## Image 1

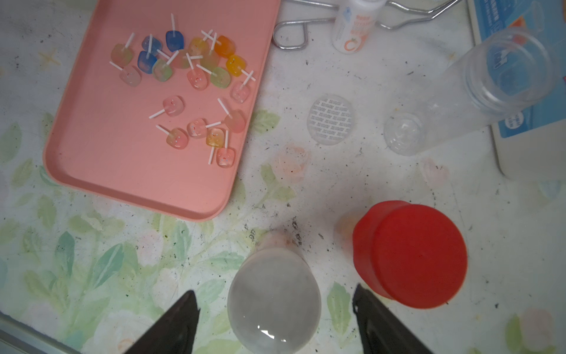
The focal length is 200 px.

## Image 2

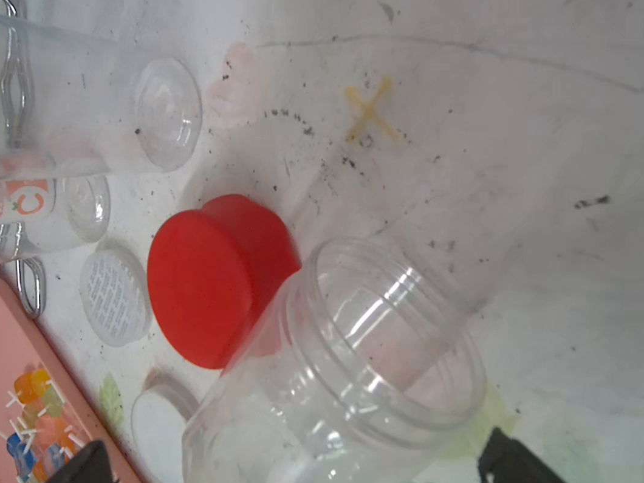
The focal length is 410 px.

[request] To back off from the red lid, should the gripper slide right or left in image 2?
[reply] right
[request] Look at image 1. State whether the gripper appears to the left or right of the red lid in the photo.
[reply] left
